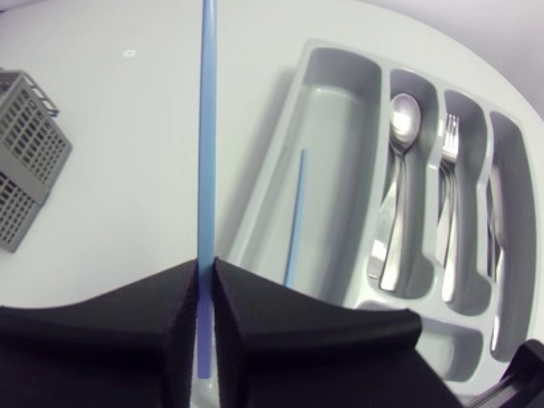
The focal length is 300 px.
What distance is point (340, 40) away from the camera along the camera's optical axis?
1.252ft

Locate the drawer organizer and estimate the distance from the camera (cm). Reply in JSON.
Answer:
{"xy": [327, 123], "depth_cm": 30.5}

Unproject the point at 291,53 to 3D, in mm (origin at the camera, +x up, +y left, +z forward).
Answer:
(194, -33, 360)

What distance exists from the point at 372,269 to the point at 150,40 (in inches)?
16.32

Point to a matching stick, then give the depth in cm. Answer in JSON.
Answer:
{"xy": [295, 216], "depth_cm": 25.7}

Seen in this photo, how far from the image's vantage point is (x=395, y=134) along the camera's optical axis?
0.925ft

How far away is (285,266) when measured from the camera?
23.8cm

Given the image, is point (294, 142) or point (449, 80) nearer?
point (294, 142)

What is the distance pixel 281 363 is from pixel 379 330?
17mm

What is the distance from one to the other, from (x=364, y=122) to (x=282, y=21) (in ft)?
0.742

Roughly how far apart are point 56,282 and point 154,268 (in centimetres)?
9.9

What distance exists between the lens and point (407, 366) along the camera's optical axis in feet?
0.148

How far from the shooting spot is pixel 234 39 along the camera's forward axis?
0.371 metres

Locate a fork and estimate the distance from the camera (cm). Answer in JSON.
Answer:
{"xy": [449, 137], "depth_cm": 28.5}

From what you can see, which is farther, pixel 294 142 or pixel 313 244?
pixel 294 142

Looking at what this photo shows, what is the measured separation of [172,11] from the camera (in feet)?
1.355

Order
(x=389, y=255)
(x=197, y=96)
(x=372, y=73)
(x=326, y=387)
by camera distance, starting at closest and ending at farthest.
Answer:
(x=326, y=387), (x=389, y=255), (x=372, y=73), (x=197, y=96)

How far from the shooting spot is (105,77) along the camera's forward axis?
333 millimetres

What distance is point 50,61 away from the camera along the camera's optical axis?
0.357 metres

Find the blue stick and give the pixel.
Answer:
[207, 123]

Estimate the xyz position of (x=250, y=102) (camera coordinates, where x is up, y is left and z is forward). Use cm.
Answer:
(11.0, 2.1, 31.6)
